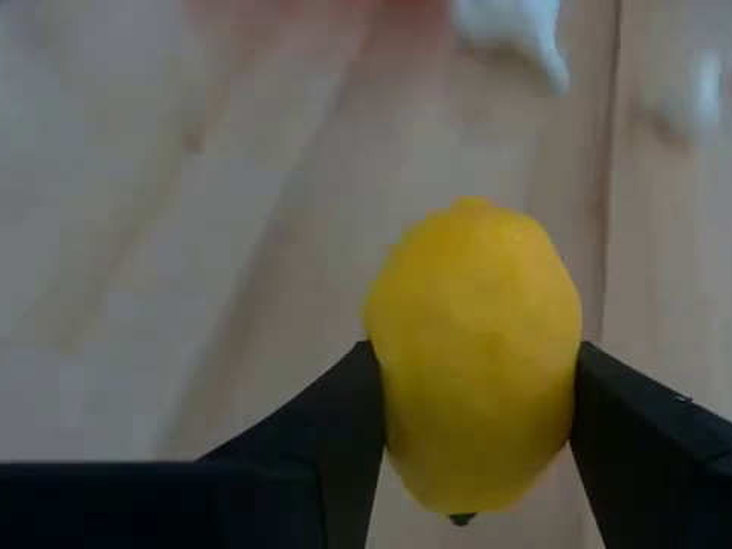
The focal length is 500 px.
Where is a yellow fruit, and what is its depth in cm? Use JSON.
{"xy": [471, 307], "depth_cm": 9.0}
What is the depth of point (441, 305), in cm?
9.2
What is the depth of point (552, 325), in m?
0.092
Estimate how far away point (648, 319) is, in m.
0.191
